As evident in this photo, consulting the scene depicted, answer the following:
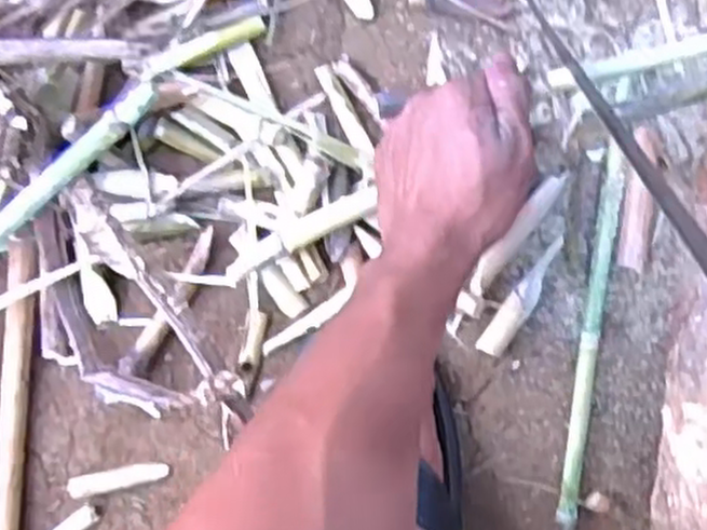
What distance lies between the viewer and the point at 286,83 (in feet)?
1.834

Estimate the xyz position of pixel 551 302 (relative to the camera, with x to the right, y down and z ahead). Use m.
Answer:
(0.123, 0.024, 0.523)

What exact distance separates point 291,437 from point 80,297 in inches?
12.51

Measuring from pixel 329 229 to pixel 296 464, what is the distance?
253mm

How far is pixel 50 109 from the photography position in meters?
0.564

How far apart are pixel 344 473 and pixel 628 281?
0.277m

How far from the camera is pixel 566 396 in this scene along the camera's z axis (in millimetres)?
521

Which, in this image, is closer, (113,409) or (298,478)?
(298,478)

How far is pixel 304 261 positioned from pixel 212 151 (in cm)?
9.5

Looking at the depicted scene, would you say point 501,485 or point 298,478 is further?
point 501,485

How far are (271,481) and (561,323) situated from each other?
28.2 centimetres

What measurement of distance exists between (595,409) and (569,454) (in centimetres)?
3.2

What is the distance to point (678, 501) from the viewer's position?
0.460 meters

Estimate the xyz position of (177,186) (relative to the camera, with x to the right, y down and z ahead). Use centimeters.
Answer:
(-11.2, -5.0, 56.0)

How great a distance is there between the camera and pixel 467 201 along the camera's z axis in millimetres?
414

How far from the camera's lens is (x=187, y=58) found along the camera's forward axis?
556 millimetres

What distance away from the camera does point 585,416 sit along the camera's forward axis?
513 millimetres

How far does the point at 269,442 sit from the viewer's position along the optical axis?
11.95 inches

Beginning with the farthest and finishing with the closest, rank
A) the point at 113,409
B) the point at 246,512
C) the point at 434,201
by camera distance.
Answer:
the point at 113,409, the point at 434,201, the point at 246,512

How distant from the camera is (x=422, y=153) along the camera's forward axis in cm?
42.8

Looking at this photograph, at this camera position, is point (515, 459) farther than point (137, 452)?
No

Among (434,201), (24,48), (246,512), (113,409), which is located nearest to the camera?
(246,512)

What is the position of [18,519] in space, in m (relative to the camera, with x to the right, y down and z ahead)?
(-0.229, 0.176, 0.598)
